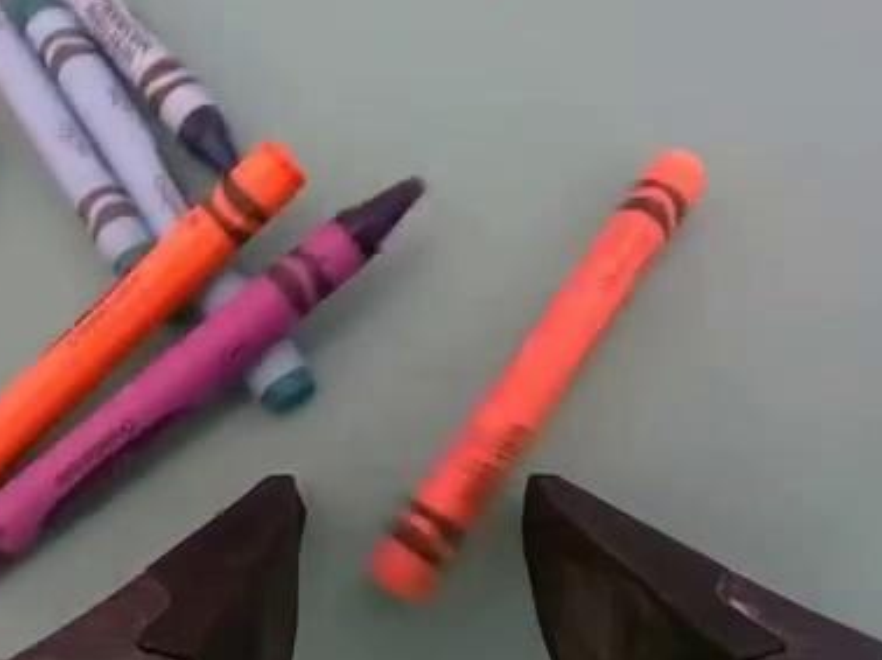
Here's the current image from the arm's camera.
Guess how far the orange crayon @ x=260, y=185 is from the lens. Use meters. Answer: 0.109 m
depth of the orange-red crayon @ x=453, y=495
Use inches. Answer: 4.3 in
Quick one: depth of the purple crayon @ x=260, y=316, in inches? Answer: 4.2 in
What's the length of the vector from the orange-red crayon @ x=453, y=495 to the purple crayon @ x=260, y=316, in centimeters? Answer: 3.8 cm
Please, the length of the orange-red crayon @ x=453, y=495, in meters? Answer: 0.082 m
